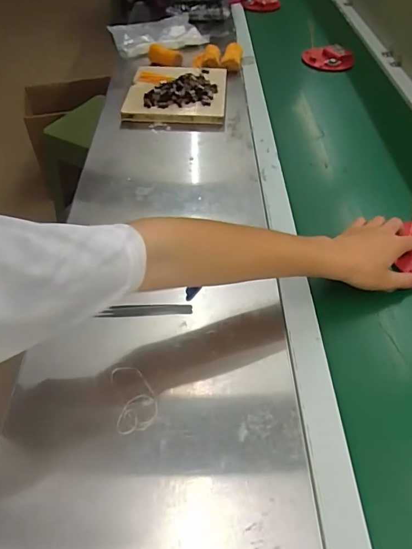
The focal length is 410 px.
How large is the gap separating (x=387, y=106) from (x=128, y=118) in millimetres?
594

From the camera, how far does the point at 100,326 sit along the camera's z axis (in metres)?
0.514

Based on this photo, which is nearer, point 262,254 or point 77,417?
point 262,254

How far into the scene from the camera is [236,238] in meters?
0.417

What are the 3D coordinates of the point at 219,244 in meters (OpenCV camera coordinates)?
(0.013, -0.030, 0.409)

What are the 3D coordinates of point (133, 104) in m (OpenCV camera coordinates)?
(-0.145, -0.340, 0.796)

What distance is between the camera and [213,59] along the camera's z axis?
2.943 feet

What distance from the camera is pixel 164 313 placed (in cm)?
51.7

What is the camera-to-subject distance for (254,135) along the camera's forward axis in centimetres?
74.9

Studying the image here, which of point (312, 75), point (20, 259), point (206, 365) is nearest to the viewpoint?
point (20, 259)

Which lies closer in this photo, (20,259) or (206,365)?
(20,259)

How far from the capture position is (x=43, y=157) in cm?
130.9

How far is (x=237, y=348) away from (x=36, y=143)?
3.509 feet

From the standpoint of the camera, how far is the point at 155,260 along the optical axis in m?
0.386

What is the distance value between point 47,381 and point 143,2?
1.200m

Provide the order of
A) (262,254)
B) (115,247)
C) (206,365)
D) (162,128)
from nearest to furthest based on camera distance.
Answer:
(115,247)
(262,254)
(206,365)
(162,128)

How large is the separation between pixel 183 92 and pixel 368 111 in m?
0.459

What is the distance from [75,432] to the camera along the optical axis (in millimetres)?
523

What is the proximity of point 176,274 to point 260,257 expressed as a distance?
0.093 metres

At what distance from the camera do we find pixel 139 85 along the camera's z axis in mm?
834

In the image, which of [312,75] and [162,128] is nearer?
[162,128]

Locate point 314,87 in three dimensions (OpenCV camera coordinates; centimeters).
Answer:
(25.9, -44.7, 95.3)

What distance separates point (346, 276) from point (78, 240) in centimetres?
30.8
